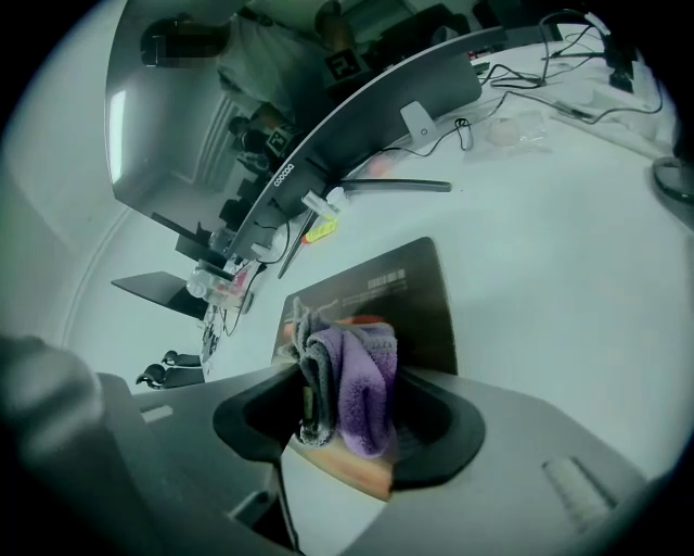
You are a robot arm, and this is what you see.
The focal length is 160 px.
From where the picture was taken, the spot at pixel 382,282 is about 14 cm away.
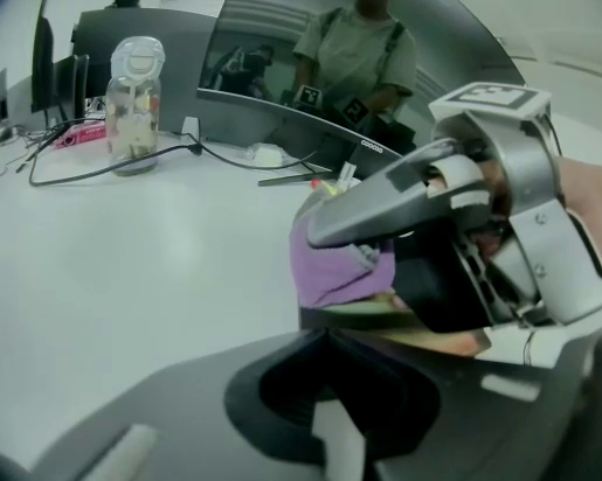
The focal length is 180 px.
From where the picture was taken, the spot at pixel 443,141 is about 9 cm away.
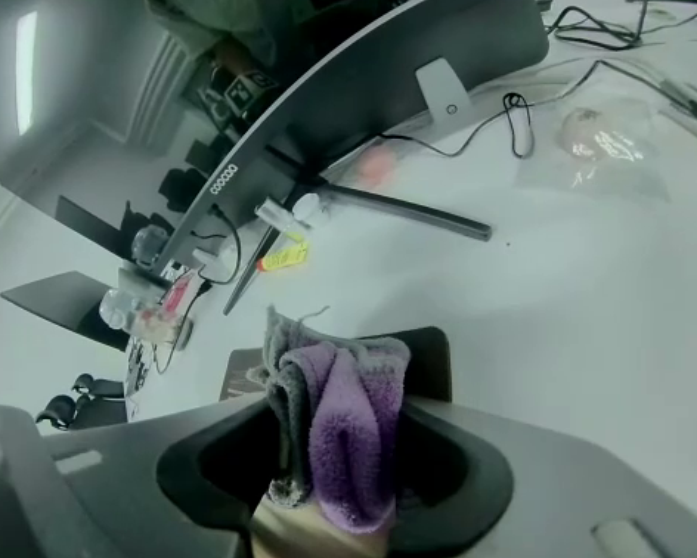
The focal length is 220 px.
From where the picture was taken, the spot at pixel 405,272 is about 15 cm away.
